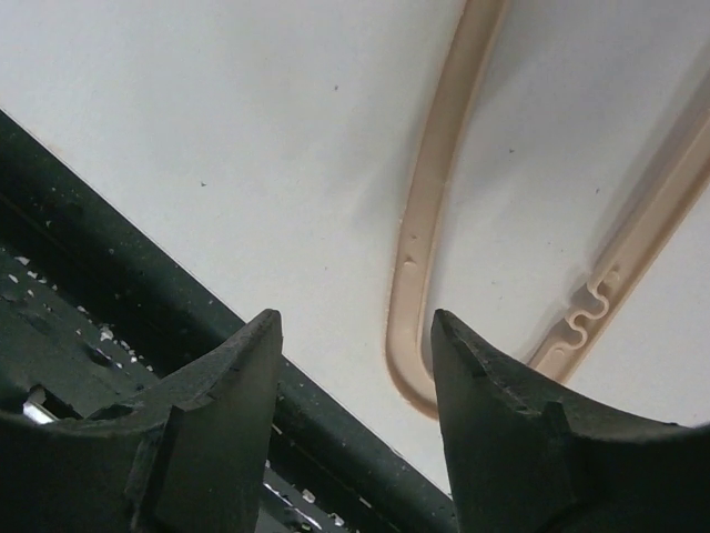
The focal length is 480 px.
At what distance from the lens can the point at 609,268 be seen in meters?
0.187

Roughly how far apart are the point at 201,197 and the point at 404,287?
0.284 feet

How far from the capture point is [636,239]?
185mm

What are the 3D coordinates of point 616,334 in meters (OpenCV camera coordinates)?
(0.108, 0.028, 0.195)

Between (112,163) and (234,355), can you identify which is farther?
(112,163)

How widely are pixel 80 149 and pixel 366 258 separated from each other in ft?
0.383

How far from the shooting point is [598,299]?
0.625 feet

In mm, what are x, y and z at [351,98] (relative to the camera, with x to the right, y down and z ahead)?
(-1, -62, 176)

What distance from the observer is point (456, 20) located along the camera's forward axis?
6.64 inches

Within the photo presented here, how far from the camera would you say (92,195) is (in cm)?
19.0

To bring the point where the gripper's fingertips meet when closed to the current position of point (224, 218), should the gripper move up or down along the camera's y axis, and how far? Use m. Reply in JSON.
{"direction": "up", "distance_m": 0.036}

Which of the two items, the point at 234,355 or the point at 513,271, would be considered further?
the point at 513,271

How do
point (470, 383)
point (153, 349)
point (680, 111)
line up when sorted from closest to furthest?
point (470, 383) → point (680, 111) → point (153, 349)

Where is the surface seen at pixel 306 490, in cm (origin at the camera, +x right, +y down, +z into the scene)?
(-2.2, 10.1, 21.6)

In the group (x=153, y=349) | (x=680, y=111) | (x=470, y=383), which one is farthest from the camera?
(x=153, y=349)

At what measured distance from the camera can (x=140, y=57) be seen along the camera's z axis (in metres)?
0.174

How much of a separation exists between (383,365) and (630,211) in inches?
4.52

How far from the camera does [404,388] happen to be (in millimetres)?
200

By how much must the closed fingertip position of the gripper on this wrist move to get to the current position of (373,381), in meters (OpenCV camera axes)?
(0.007, 0.031, 0.051)

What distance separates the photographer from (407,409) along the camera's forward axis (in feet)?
0.670

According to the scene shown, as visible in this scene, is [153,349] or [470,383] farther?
[153,349]

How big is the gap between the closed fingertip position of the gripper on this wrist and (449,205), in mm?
64

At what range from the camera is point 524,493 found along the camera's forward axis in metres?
0.068

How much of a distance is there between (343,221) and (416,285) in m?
0.039

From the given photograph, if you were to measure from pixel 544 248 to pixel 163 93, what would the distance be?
0.156 m

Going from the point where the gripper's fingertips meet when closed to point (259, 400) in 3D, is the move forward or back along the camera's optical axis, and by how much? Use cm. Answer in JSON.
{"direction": "back", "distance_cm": 3.5}

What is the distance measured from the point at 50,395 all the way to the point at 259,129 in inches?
5.66
